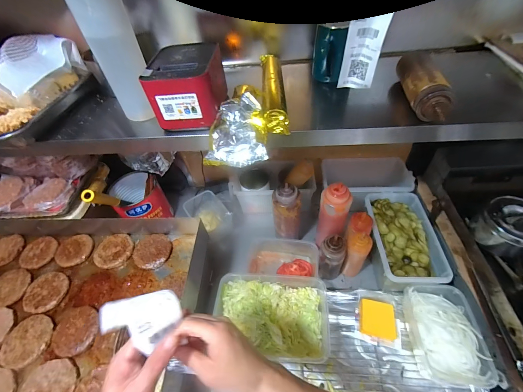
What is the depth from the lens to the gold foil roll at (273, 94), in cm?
51.3
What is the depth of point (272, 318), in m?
0.598
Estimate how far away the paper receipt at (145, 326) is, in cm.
29.0
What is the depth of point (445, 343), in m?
0.559
